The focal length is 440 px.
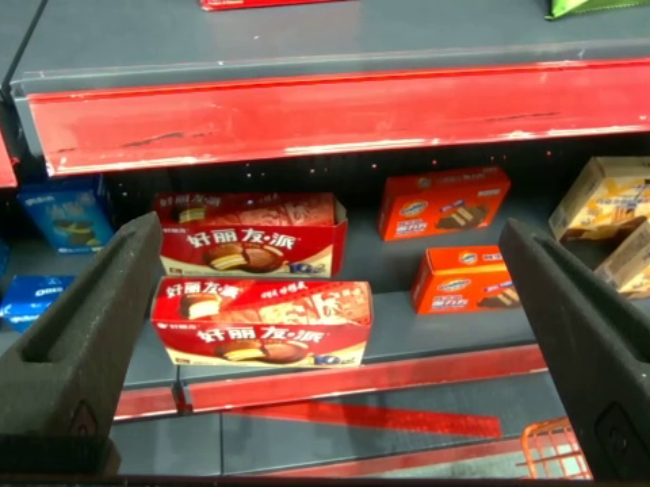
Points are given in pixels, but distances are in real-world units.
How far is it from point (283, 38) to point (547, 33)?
0.148 metres

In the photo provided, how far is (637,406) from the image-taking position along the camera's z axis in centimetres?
7.8

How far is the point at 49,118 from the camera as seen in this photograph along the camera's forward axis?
0.217 meters

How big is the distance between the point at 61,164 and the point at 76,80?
0.151 feet

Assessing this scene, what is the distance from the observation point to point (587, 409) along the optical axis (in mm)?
92

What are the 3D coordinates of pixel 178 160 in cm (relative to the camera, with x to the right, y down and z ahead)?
(-8.4, -4.7, 24.7)

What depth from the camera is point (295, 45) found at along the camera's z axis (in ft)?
0.787

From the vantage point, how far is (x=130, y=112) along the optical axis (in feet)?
0.740

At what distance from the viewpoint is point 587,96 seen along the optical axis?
269 mm

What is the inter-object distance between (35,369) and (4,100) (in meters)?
0.204

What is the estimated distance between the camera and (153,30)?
24.8cm

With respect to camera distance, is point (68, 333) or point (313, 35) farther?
point (313, 35)

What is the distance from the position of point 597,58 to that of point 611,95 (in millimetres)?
29

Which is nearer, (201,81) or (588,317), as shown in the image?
(588,317)

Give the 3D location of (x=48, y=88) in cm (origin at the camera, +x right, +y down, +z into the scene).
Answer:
(-14.1, -7.9, 21.6)

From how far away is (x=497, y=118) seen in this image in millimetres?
269

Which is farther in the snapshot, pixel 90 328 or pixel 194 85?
pixel 194 85

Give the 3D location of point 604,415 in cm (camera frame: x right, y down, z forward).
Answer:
(5.3, 3.3, 8.6)

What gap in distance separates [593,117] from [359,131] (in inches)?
5.80

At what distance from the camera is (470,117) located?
0.266m

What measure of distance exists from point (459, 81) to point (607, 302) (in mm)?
186
